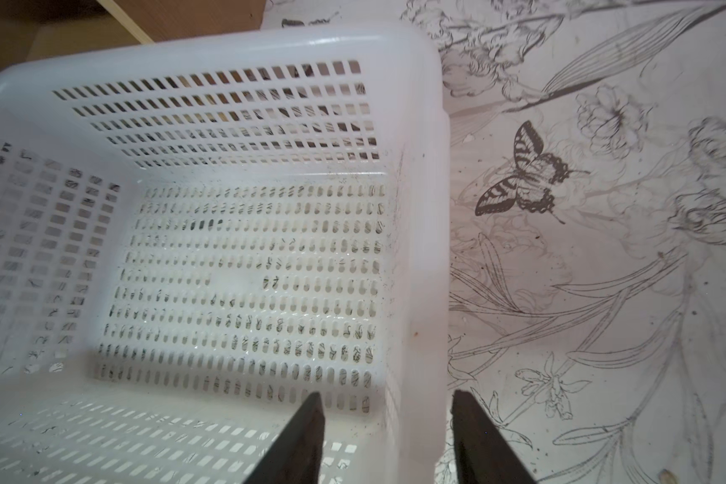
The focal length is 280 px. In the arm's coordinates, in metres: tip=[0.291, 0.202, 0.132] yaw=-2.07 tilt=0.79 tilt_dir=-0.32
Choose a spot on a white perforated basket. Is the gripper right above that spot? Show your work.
White perforated basket: pixel (221, 192)
Going straight down, the gripper lands at: (419, 375)
Error right in the image ≈ -0.187 m
Error up in the image ≈ 0.151 m
Image right, in the arm's axes = (cos(yaw), sin(yaw)) = (cos(-2.07), sin(-2.07)) = (-0.479, -0.878)
Image up, in the arm's axes = (-sin(yaw), cos(yaw)) = (0.878, -0.479)
Move = error right × image right + error up × image up = -0.187 × (-0.479, -0.878) + 0.151 × (0.878, -0.479) = (0.222, 0.092) m
Goal = tip + move = (0.291, 0.202) + (0.222, 0.092) = (0.513, 0.294) m
Distance to move = √(0.222² + 0.092²) = 0.240 m
Lined up (within 0.02 m)? 0.240 ≥ 0.02, so no
